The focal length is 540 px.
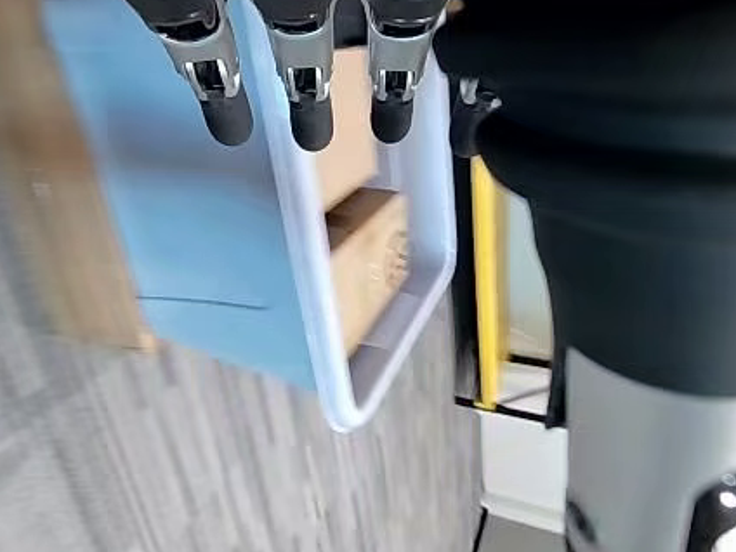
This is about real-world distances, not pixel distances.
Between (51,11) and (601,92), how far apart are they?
51.5 centimetres

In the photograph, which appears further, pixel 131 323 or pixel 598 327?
pixel 131 323

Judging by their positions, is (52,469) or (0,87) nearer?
(0,87)

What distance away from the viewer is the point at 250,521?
1058mm

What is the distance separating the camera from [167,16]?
10.8 centimetres

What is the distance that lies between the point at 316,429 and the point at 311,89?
1.171 metres

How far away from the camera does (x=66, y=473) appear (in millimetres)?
680

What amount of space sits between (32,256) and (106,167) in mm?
201

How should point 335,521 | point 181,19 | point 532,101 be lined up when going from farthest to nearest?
point 335,521 → point 181,19 → point 532,101

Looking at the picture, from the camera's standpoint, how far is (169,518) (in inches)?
33.96

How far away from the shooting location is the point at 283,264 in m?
0.442

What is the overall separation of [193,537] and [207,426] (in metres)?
0.183

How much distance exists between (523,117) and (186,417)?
903mm

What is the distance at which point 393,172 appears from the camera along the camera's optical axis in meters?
0.729

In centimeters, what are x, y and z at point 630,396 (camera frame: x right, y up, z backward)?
(3.3, -1.5, -7.2)

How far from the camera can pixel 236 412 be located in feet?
3.249

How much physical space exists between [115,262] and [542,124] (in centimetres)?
55.8

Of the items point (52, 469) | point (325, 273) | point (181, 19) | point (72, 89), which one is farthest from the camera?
point (52, 469)

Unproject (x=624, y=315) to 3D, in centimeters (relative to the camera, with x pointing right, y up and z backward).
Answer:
(3.0, -0.5, -6.7)

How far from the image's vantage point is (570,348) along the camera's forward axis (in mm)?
77

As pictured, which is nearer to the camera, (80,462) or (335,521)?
(80,462)

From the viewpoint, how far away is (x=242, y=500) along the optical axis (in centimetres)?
102.9

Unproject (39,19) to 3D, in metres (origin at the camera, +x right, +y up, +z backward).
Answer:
(-0.280, 0.218, -0.442)
